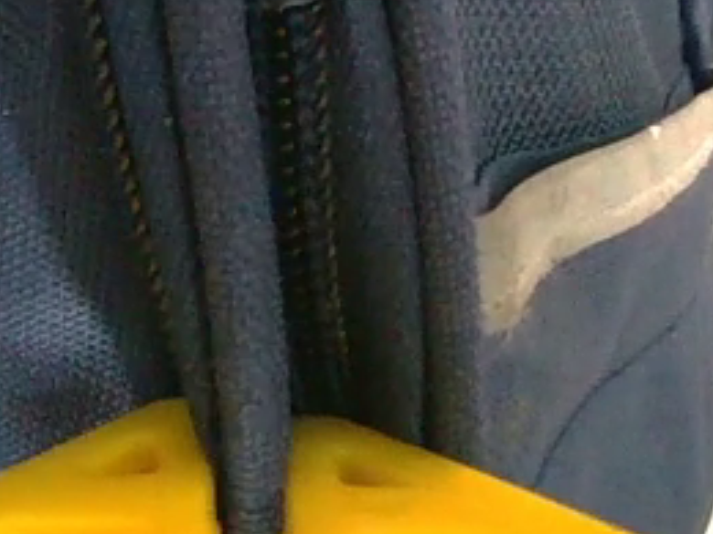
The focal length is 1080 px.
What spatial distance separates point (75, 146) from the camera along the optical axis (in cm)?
9.3

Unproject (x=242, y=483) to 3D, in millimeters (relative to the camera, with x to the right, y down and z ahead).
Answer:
(-8, 16, 80)

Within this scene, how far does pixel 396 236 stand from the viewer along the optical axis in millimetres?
85

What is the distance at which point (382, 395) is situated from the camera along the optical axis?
3.60 inches

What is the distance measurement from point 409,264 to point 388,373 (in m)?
0.010

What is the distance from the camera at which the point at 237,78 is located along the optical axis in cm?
7.3

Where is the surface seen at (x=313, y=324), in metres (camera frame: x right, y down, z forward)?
(-0.004, 0.005, 0.090)

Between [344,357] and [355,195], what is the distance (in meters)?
0.015

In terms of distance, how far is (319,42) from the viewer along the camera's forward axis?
0.079m

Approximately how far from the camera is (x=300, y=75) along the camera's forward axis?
0.080 meters

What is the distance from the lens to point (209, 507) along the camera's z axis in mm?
77

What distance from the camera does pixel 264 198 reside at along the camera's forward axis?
0.077 m

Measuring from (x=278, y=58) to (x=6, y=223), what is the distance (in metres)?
0.034

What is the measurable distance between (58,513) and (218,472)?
0.013m

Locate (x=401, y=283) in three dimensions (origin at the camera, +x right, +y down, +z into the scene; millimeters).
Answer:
(3, 1, 86)

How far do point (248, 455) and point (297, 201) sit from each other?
2.0 cm

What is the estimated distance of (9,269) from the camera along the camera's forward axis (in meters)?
0.100
